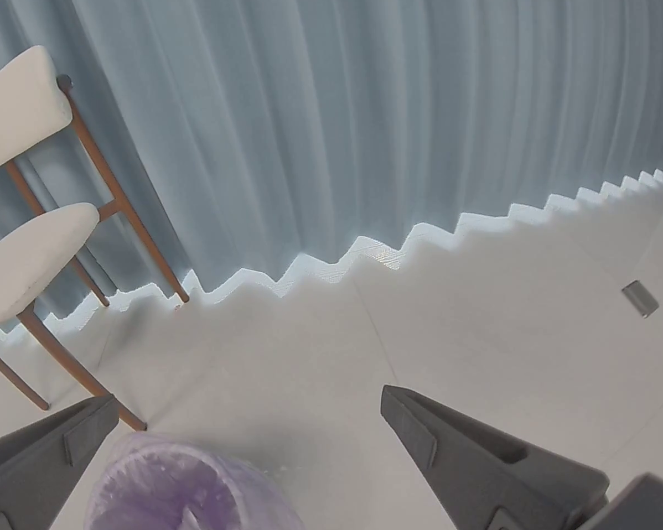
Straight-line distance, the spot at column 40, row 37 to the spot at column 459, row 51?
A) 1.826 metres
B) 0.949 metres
B
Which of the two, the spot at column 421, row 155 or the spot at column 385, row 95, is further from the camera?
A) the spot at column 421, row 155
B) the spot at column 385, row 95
A
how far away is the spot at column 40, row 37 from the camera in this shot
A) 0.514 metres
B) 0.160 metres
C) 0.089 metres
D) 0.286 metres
D
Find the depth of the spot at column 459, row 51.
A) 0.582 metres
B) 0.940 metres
A
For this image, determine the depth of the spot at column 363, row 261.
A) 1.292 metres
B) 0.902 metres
B
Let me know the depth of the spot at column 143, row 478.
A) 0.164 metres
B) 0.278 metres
B
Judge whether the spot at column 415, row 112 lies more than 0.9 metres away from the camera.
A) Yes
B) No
B
